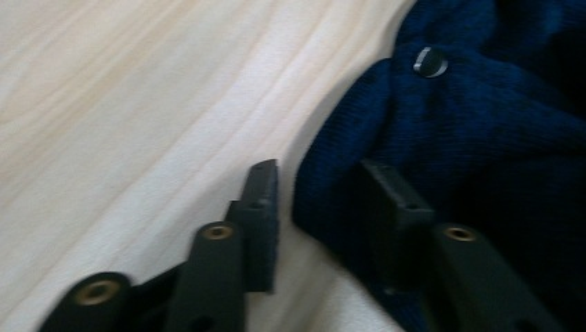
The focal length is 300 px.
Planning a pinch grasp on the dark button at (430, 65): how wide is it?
1.1 cm
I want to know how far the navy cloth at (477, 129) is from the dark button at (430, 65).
2.9 cm
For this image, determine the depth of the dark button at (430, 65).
10.9 cm
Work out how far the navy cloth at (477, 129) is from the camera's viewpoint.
9.7 cm
